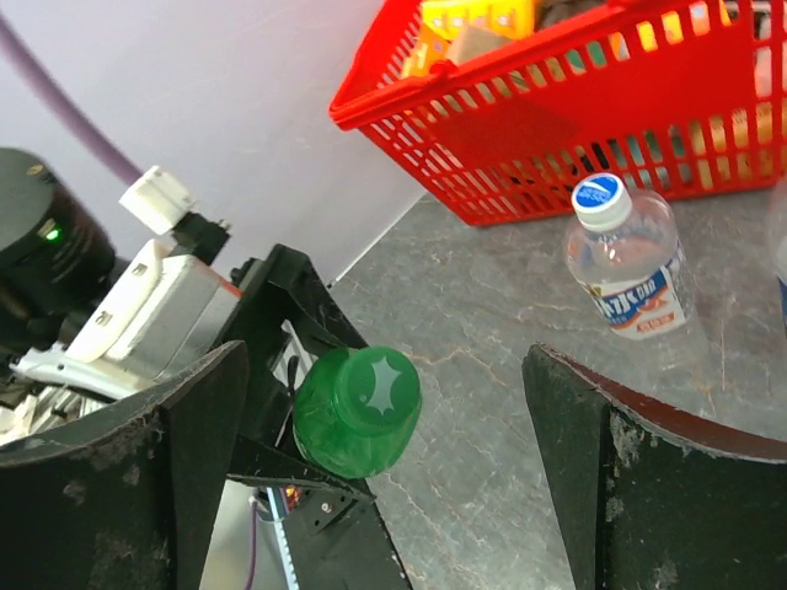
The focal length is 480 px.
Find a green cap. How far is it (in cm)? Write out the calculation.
Pixel: (378, 386)
Edge pixels: (377, 347), (377, 432)
Apparent size = 432 - 347 = 85 px
Real size ≈ 3.0 cm
Distance = focal length * real size / apparent size = 480 * 3.0 / 85 = 16.9 cm
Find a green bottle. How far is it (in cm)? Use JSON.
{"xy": [357, 411], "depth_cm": 16.8}
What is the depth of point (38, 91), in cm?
56.2
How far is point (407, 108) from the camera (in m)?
0.44
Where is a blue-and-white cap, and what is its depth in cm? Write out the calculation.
Pixel: (599, 197)
Edge pixels: (589, 176), (614, 227)
Apparent size = sqrt((614 - 589)^2 + (227 - 176)^2) = 57 px
Real size ≈ 3.4 cm
Distance = focal length * real size / apparent size = 480 * 3.4 / 57 = 28.6 cm
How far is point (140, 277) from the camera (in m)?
0.16
